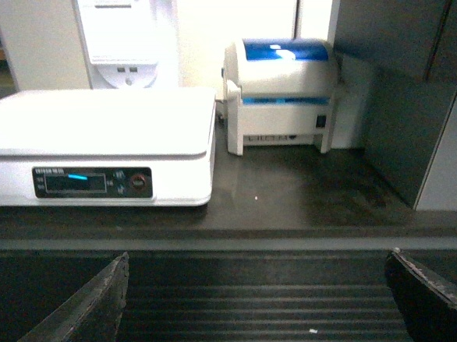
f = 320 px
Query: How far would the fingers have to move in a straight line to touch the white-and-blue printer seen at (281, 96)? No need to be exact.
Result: Around 17 in.
